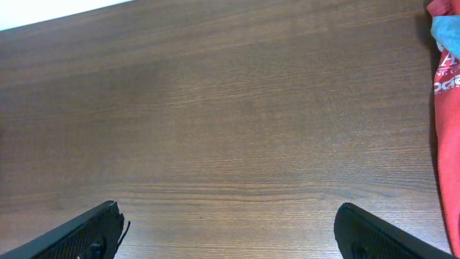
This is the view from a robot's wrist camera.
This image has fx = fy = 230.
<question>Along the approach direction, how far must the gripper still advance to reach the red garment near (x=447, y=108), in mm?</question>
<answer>238</answer>
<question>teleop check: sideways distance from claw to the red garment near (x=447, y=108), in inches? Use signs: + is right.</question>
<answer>12</answer>
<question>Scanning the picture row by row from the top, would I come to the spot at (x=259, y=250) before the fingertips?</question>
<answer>no</answer>
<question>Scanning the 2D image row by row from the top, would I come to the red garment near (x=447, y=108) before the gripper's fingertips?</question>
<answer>yes</answer>
